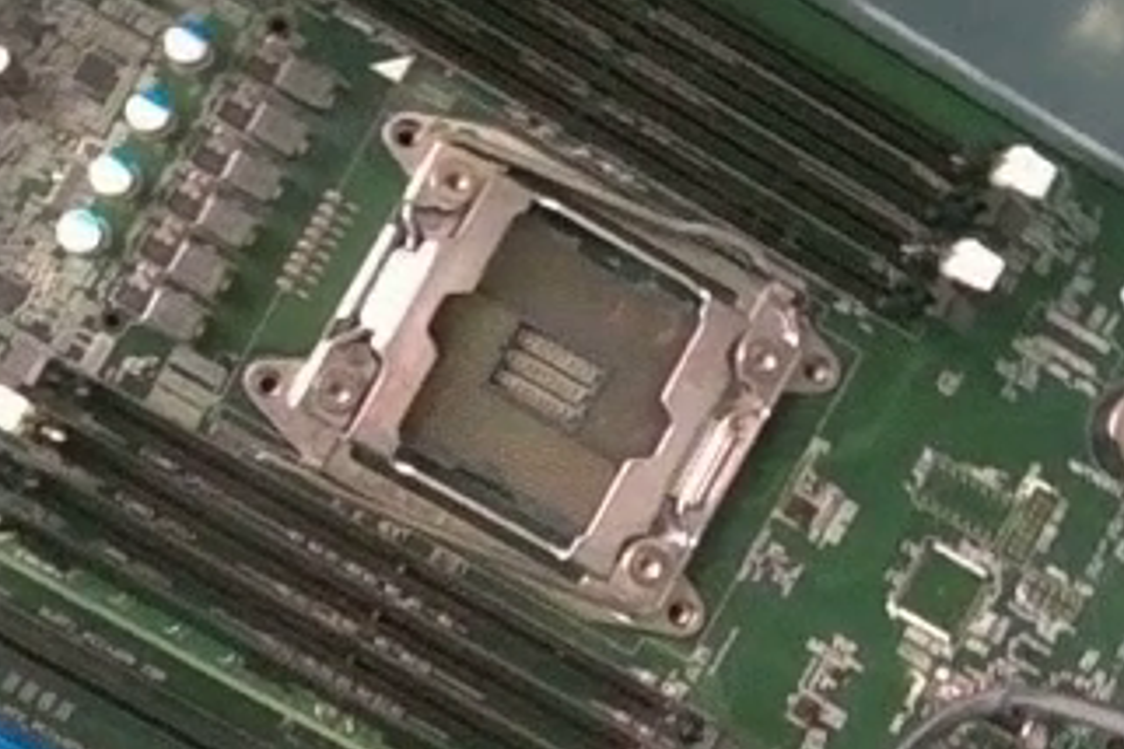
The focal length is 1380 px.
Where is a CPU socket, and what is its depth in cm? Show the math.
Location: (554, 369)
Edge pixels: (364, 267), (735, 471)
Span in the image = √((735 - 364)² + (471 - 267)²) = 423 px
Real span ≈ 8.4 cm
Distance = focal length · real span / span in the image = 1380 · 8.4 / 423 = 27.4 cm
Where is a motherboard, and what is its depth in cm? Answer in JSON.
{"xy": [404, 414], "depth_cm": 27.3}
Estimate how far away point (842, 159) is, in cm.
27.3
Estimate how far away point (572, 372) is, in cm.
27.5
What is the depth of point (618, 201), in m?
0.270
